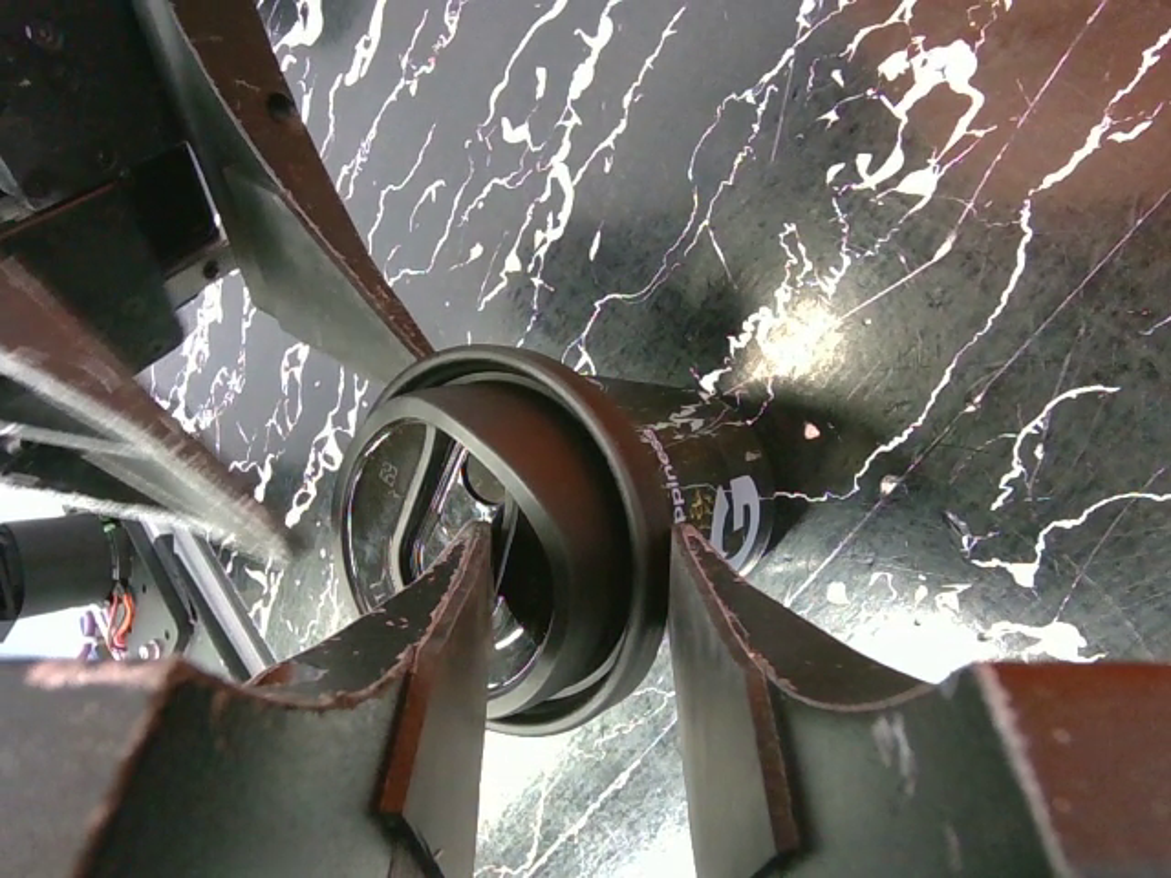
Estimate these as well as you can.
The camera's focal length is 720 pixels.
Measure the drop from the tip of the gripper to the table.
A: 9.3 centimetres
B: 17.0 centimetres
A
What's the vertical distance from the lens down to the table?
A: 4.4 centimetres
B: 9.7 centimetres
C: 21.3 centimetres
C
